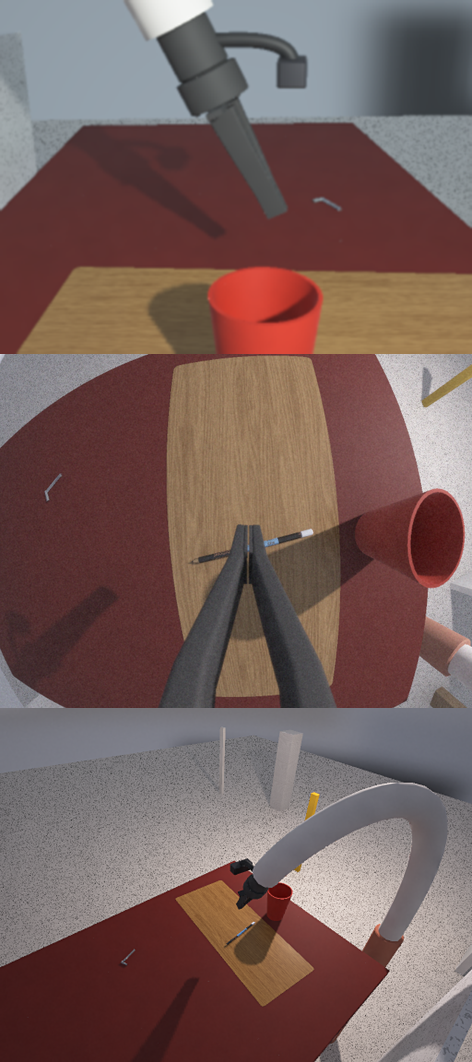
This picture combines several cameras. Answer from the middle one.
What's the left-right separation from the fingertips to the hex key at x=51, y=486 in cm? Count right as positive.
-32.7

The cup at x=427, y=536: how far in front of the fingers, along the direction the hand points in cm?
3.9

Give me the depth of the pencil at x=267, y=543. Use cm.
23.0

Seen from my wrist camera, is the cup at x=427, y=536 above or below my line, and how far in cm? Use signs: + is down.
2.6

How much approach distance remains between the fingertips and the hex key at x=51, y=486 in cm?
13.3

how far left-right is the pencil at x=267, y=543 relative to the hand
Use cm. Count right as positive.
1.9

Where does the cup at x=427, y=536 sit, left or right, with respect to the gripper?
right

